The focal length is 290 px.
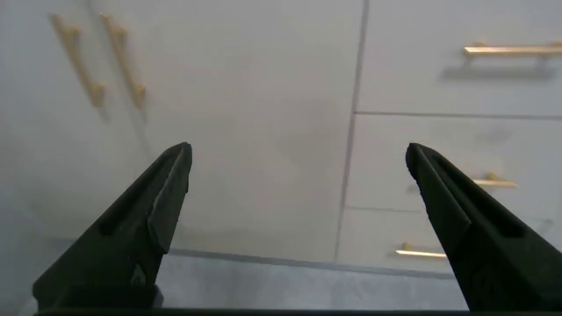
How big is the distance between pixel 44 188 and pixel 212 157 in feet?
1.531

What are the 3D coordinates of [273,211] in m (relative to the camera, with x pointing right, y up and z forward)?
(-0.016, -0.116, 0.611)

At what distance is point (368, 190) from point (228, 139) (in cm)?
27.3

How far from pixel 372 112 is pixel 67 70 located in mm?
493

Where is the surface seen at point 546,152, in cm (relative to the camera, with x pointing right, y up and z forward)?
(41.3, 0.7, 44.6)

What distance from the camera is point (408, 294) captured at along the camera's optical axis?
0.721 metres

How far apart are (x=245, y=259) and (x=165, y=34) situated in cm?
63.8

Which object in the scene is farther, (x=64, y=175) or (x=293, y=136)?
(x=64, y=175)

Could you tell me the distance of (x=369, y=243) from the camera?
2.098 ft

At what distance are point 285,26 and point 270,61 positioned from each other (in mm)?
52

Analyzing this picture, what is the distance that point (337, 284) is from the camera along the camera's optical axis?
0.759 metres

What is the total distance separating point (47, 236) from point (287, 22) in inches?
35.47

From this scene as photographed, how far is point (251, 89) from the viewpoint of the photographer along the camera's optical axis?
43.9cm

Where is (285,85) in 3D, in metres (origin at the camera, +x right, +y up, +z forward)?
(0.007, 0.105, 0.427)

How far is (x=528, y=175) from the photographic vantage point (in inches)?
18.80

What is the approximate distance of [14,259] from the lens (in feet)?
2.413

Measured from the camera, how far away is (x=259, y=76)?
0.424 metres

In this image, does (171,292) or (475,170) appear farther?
(171,292)

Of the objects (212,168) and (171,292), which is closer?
(212,168)

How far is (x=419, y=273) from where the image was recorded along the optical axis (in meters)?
0.738

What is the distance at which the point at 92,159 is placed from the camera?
60.0 centimetres
